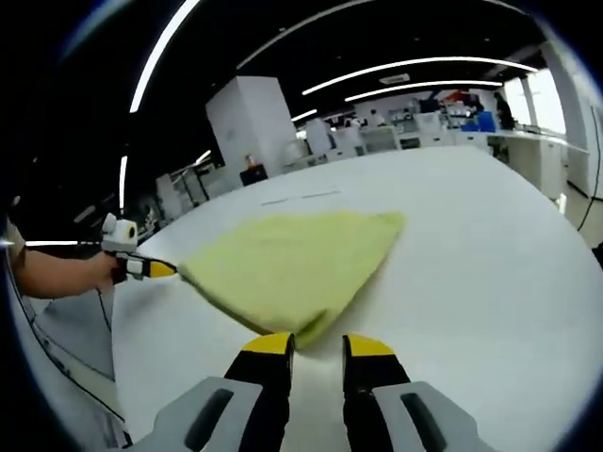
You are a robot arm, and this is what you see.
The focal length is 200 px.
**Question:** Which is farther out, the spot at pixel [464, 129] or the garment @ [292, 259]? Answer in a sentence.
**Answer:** The spot at pixel [464, 129] is the more distant one.

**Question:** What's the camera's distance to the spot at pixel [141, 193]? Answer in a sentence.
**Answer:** That's 407.5 cm.

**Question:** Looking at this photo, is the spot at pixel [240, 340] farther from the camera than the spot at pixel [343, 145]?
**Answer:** No

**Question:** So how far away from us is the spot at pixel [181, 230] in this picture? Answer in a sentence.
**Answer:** I'd estimate 81.7 cm.

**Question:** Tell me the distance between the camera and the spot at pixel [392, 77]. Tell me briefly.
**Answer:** 393.9 cm or so.

